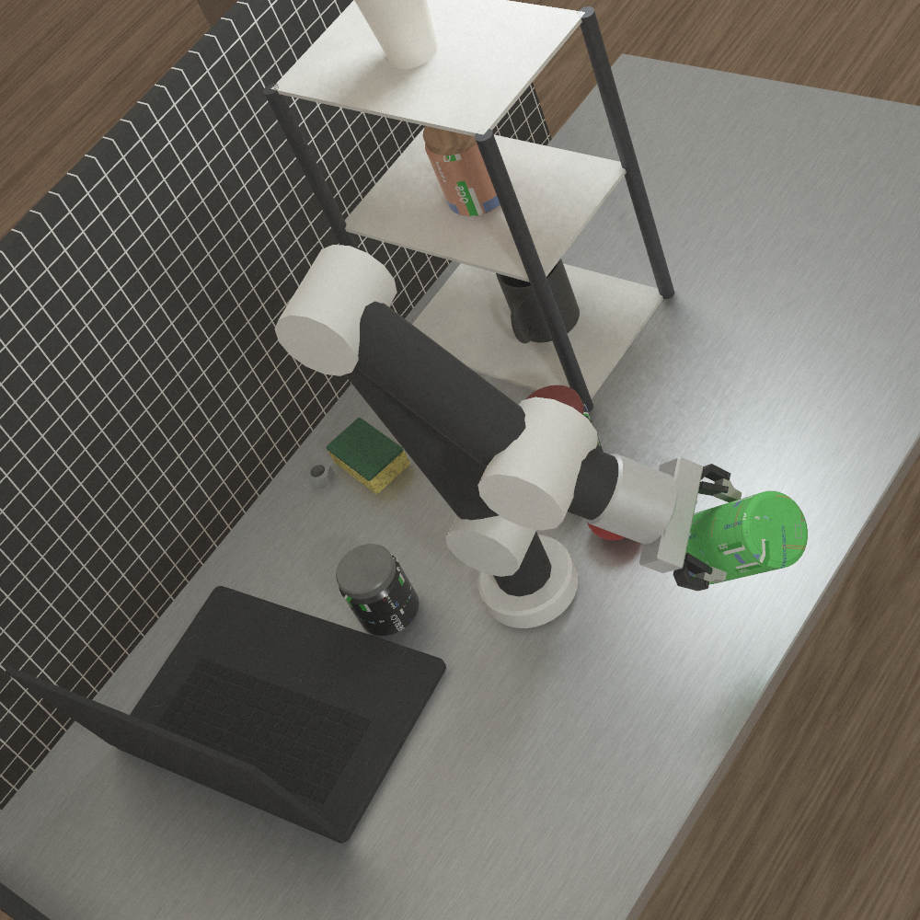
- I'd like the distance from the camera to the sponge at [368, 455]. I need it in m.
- 2.00 meters
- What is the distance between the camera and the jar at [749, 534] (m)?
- 1.49 meters
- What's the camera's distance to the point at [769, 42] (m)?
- 3.74 meters
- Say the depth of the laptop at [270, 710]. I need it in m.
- 1.82 meters
